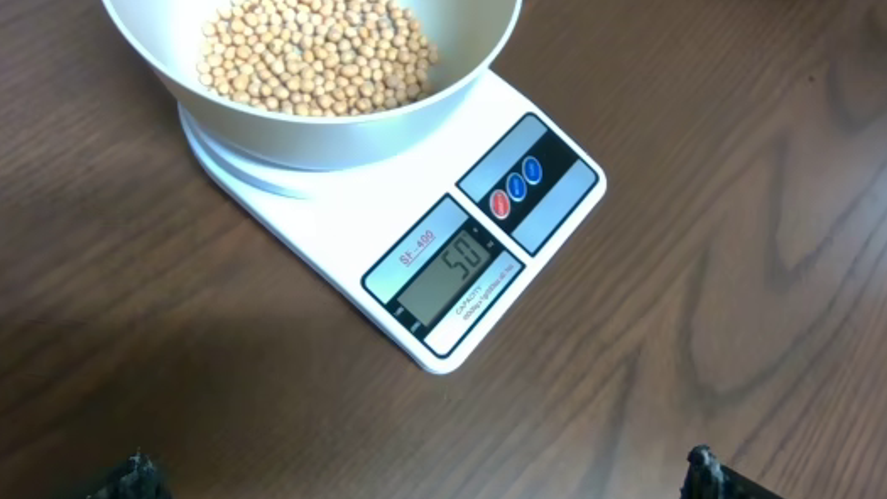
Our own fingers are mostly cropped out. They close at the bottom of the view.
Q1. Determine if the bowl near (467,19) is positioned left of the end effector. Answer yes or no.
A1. No.

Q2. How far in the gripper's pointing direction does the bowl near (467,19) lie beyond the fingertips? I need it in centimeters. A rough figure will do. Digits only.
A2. 22

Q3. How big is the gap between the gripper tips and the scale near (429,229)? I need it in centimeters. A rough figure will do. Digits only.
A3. 19

